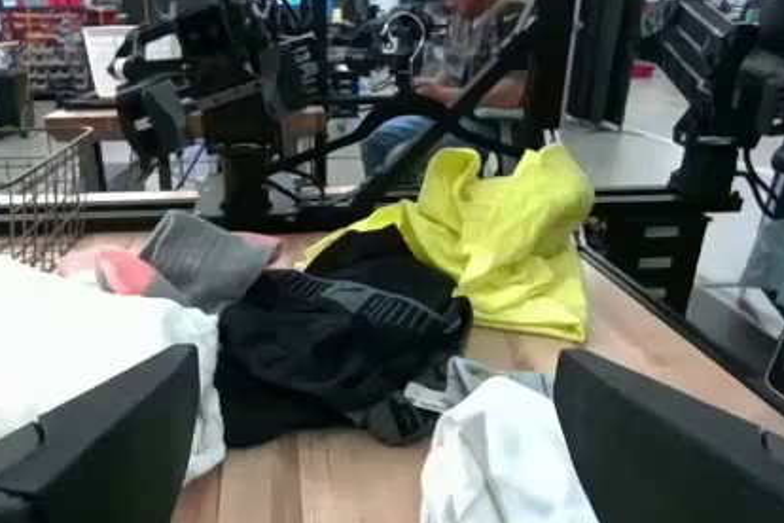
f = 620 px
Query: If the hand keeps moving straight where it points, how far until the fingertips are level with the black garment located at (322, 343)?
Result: 28.5 centimetres
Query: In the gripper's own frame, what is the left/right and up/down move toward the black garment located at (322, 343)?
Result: Left: 1.3 centimetres, down: 12.9 centimetres
